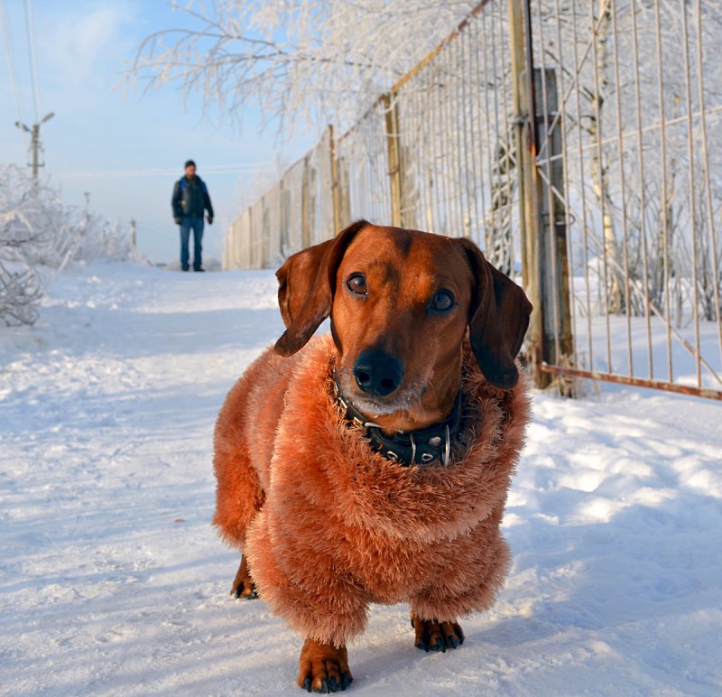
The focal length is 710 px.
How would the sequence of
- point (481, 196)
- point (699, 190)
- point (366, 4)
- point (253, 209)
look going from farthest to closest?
point (253, 209)
point (366, 4)
point (699, 190)
point (481, 196)

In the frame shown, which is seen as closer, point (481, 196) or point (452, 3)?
point (481, 196)

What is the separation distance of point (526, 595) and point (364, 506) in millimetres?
837

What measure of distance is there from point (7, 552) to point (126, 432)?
1.90m

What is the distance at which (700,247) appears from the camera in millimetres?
7480

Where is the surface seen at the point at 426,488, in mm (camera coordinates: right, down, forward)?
(168, 361, 1814)

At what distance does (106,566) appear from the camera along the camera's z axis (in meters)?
2.52

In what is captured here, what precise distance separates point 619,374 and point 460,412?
3.28 meters

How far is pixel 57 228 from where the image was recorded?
13.7m

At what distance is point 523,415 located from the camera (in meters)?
2.02

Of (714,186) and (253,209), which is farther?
(253,209)

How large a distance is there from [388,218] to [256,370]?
589cm

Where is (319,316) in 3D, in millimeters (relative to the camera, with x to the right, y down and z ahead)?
(-121, -92, 2027)

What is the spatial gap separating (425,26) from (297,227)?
11594 millimetres

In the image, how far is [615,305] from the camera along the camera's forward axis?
330 inches

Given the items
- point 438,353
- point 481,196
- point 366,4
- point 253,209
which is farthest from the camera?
point 253,209

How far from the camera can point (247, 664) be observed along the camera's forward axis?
6.20ft

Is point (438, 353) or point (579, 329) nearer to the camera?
point (438, 353)

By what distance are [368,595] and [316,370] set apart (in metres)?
0.63

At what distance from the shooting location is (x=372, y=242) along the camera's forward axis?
200 centimetres

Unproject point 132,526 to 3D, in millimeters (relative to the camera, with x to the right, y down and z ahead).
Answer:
(-954, 744, 2945)

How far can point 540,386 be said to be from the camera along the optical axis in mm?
5152

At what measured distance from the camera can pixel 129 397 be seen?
5422 millimetres
